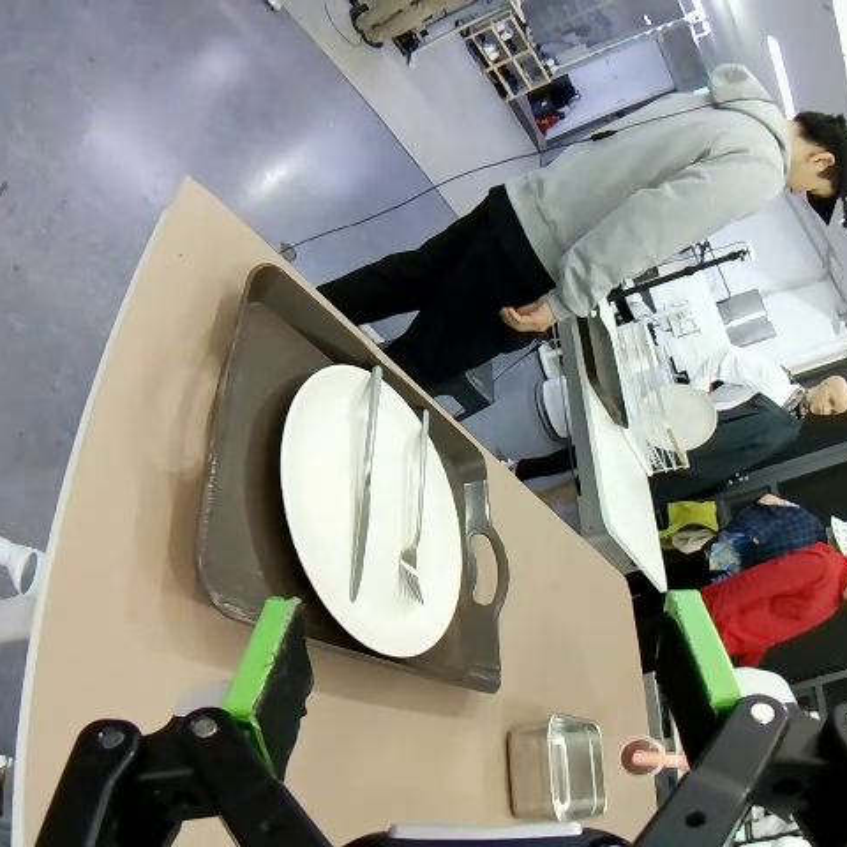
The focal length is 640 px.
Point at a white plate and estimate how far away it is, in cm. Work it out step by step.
Location: (325, 424)
Endpoints: (323, 369), (417, 653)
Apparent span = sqrt((417 - 323)**2 + (653 - 369)**2) = 299 px
Real span ~ 25.1 cm
Depth = focal length * real span / apparent span = 640 * 25.1 / 299 = 53.7 cm
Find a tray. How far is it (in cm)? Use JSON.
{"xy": [286, 336], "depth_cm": 52.4}
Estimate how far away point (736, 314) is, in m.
3.724
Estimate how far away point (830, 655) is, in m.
3.660
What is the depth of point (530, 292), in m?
1.271
